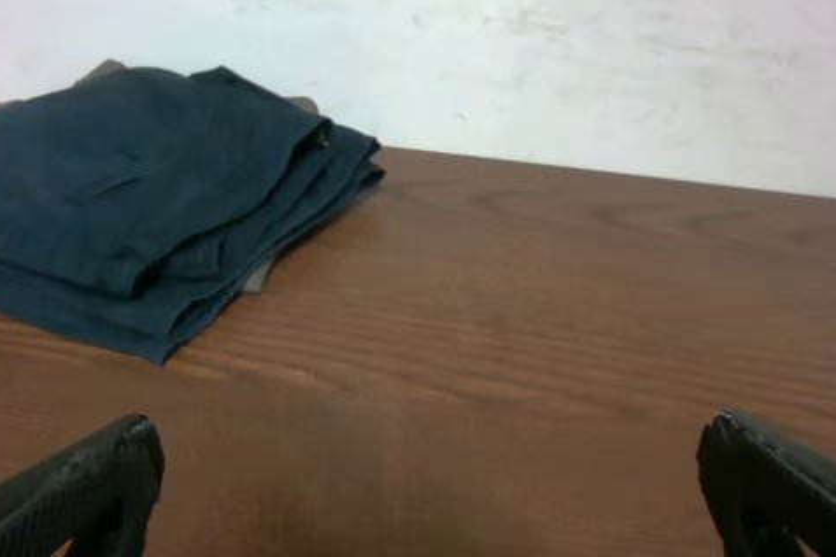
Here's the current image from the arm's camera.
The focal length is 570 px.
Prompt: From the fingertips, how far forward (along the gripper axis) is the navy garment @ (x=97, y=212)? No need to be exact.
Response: 270 millimeters.

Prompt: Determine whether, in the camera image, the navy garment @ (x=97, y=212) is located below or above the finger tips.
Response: Above.

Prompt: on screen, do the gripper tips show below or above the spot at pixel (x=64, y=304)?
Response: Below.

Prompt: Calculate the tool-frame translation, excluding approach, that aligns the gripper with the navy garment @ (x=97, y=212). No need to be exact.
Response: Left by 220 millimeters; down by 73 millimeters.

